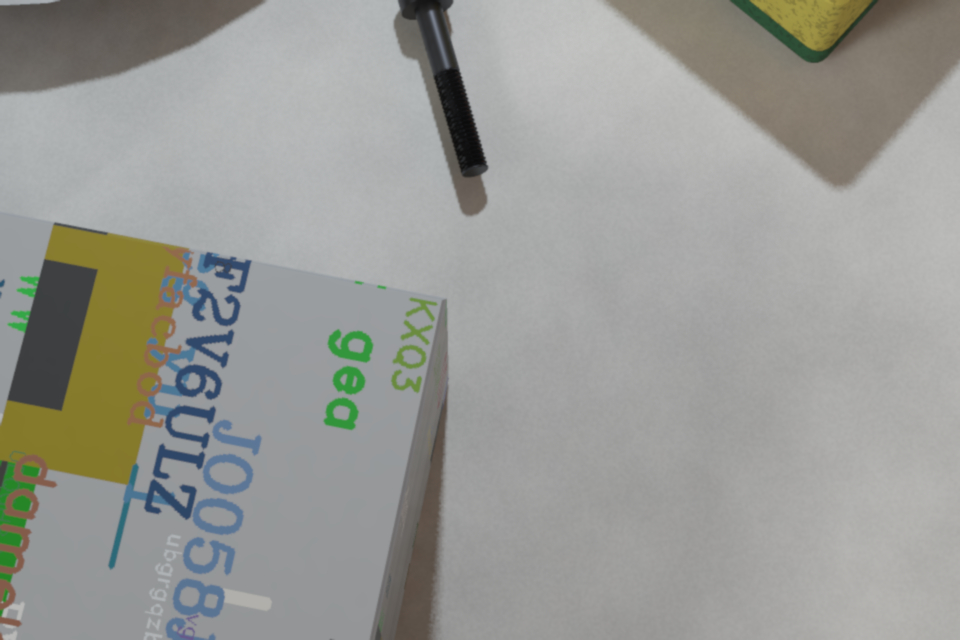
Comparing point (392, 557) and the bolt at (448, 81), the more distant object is the bolt at (448, 81).
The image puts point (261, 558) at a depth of 0.38 m.
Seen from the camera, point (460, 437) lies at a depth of 0.45 m.
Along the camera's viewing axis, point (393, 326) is 0.40 m out.
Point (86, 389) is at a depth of 0.39 m.
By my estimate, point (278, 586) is 0.38 m from the camera.
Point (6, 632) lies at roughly 0.38 m from the camera.
